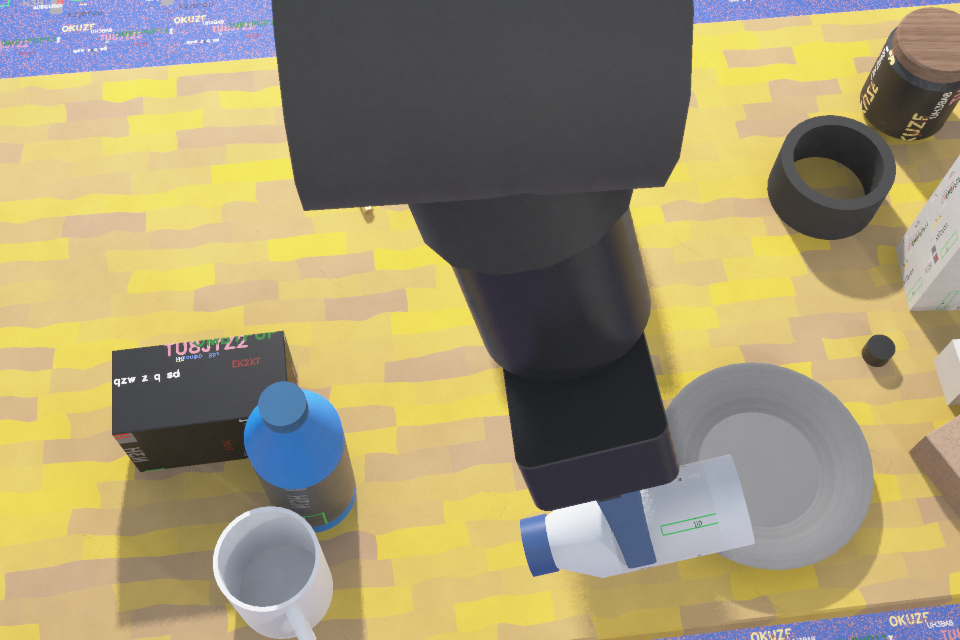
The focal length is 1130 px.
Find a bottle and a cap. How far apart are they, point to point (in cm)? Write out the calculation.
Bottle: pixel (672, 524), depth: about 54.9 cm
Cap: pixel (878, 350), depth: about 90.4 cm
Gap across the image: about 23.8 cm
Depth gap = 90.4 - 54.9 = 35.5 cm
Distance = sqrt(gap across the image^2 + depth gap^2) = sqrt(23.8^2 + 35.5^2) = 42.7 cm
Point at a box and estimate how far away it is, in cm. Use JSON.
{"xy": [193, 397], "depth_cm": 80.2}
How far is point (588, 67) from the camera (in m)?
0.316
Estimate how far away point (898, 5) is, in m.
2.005
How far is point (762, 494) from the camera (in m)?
0.859
